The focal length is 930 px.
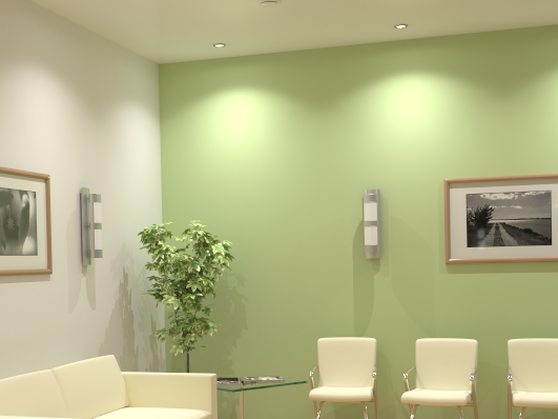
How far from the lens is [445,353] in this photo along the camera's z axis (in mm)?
7551

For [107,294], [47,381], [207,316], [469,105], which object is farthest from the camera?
[207,316]

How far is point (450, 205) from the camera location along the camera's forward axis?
308 inches

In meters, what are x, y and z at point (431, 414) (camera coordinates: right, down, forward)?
(1.27, 1.70, 7.77)

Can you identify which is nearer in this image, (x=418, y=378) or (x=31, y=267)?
(x=31, y=267)

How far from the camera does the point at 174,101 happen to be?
8.50m

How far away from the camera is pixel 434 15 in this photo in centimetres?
723

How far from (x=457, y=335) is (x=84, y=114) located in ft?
11.5

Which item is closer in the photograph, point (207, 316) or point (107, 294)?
point (107, 294)

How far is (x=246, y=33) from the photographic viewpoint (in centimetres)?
754

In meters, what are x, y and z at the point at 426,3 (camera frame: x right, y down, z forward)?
(1.04, -1.46, 6.90)

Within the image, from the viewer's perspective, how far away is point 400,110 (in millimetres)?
7964

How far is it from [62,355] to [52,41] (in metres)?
2.24

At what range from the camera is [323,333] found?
317 inches

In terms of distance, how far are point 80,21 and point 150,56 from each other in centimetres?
130

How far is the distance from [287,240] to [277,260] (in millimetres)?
194

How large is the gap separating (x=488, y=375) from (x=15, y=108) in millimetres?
4285

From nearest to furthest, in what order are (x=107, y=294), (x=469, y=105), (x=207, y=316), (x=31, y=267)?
(x=31, y=267)
(x=107, y=294)
(x=469, y=105)
(x=207, y=316)

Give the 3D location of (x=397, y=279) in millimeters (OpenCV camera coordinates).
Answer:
(993, 590, 7900)

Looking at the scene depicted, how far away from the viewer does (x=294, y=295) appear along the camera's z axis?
26.7 feet

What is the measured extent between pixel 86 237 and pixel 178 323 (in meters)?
1.30

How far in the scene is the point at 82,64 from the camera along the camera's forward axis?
709cm
